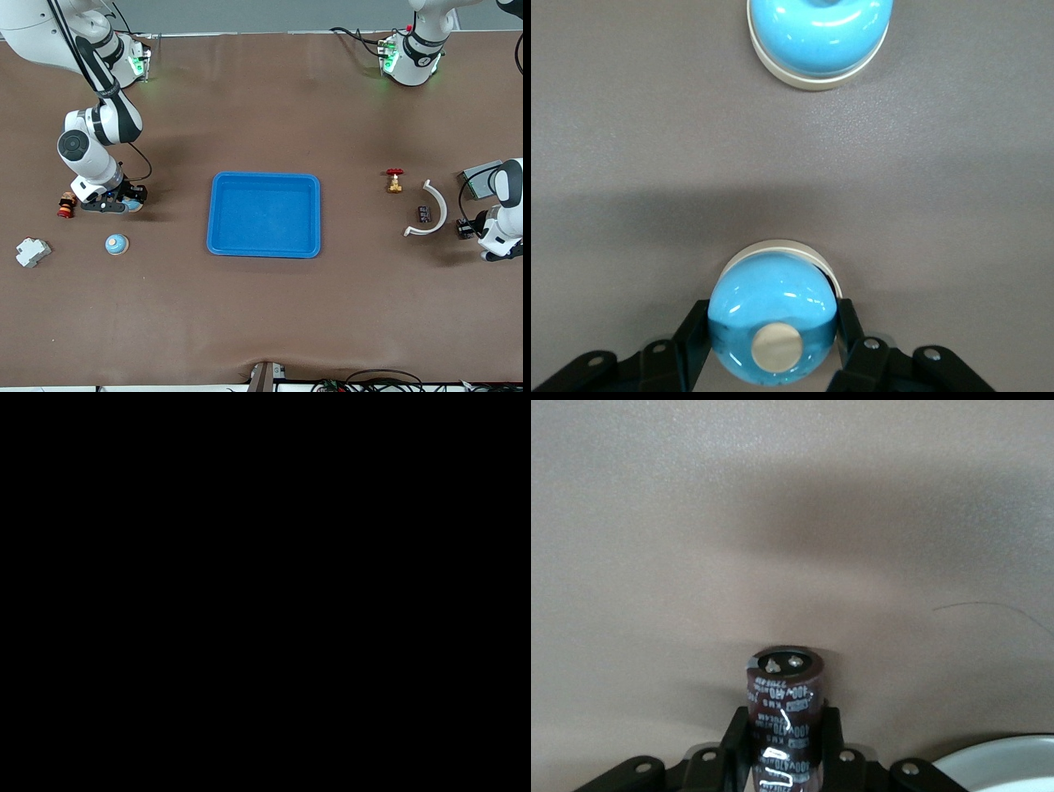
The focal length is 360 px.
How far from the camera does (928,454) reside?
0.126m

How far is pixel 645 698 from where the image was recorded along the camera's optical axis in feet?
0.551

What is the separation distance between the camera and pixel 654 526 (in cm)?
14.4

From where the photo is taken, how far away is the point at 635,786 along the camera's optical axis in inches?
4.04

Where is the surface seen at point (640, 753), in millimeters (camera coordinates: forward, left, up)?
(178, 74, -77)

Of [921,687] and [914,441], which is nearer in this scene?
[914,441]

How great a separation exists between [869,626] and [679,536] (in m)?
0.084

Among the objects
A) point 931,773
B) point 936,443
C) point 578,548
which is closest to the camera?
point 931,773

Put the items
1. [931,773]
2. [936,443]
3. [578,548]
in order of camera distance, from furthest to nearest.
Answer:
[578,548]
[936,443]
[931,773]

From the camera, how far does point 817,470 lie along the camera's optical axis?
0.432ft

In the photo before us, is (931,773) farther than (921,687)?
No

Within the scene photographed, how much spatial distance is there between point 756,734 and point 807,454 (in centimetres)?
10.6

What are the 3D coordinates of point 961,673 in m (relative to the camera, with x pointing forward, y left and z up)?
(0.149, -0.072, -0.033)

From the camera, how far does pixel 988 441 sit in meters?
0.123

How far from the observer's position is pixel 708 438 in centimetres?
13.2

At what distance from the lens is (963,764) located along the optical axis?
15.2 centimetres

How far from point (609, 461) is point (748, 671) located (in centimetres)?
9.4

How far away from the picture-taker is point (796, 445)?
0.130 m

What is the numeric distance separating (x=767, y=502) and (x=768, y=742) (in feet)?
0.297

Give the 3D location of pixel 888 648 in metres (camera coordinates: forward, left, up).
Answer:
(0.149, -0.040, -0.022)

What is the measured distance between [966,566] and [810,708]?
0.263 ft

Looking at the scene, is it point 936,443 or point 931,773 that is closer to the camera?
point 931,773

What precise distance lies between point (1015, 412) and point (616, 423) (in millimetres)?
139
